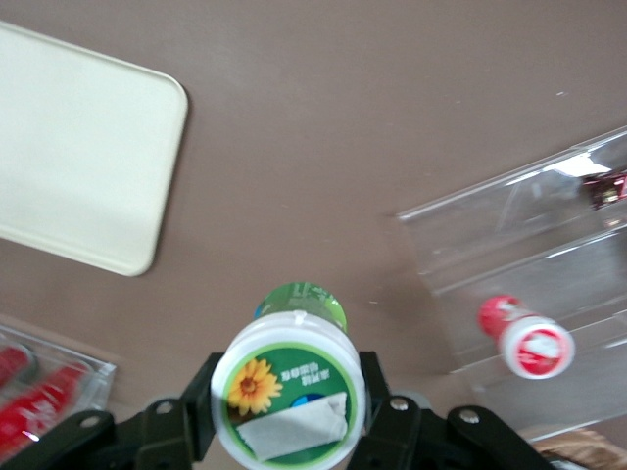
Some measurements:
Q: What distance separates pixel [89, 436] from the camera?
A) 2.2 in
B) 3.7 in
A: B) 3.7 in
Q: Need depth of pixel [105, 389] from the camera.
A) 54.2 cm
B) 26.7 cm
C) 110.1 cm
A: A) 54.2 cm
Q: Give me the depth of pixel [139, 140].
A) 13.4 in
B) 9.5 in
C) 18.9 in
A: C) 18.9 in
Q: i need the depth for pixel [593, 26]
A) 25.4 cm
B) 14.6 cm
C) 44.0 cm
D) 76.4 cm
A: C) 44.0 cm
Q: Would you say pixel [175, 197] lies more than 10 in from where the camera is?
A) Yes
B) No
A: A) Yes
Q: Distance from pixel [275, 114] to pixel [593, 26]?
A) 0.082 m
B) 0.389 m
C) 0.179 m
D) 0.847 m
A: B) 0.389 m
